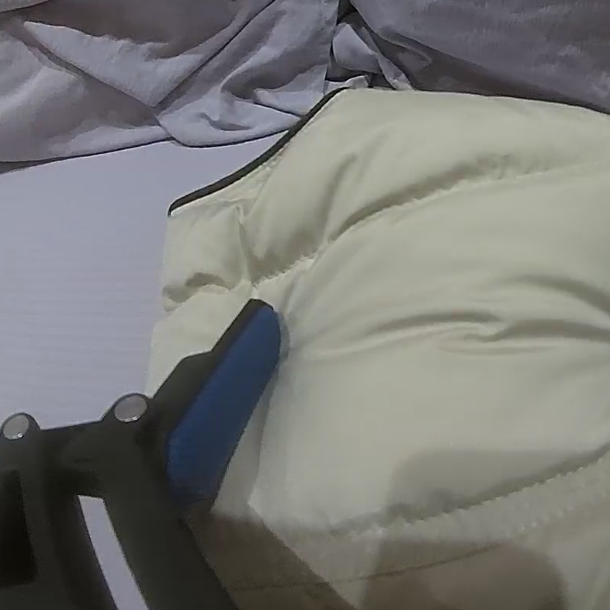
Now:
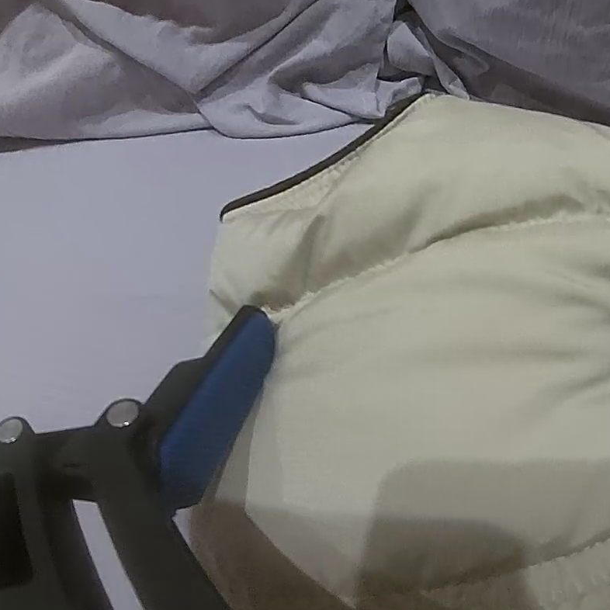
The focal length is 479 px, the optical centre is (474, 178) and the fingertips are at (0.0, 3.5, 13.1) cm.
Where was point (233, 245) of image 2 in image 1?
[181, 240]
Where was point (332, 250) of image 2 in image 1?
[263, 239]
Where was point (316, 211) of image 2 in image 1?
[254, 202]
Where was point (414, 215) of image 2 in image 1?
[328, 202]
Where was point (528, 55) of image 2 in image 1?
[466, 45]
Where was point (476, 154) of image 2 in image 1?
[384, 136]
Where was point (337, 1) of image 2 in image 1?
[282, 7]
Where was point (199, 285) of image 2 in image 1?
[155, 282]
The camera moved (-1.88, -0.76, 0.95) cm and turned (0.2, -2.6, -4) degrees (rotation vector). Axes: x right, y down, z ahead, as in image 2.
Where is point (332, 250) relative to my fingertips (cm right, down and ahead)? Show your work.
Same point in image 1: (263, 239)
Lens distortion: too large to triangulate
Depth by eye ≈ 12.0 cm
Right of the camera ≈ -3.7 cm
Down from the camera ≈ 1.9 cm
Offset = (right, down, depth) − fingertips = (-3.7, 1.9, 12.0) − (0.0, 3.5, 13.1) = (-3.7, -1.6, -1.1) cm
Between the fingers? no
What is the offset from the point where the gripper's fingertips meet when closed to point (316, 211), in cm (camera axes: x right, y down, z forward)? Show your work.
Same point in image 1: (254, 202)
Lens distortion: too large to triangulate
Depth by eye ≈ 12.3 cm
Right of the camera ≈ -4.2 cm
Down from the camera ≈ 0.9 cm
Offset = (right, down, depth) − fingertips = (-4.2, 0.9, 12.3) − (0.0, 3.5, 13.1) = (-4.2, -2.6, -0.8) cm
Between the fingers? no
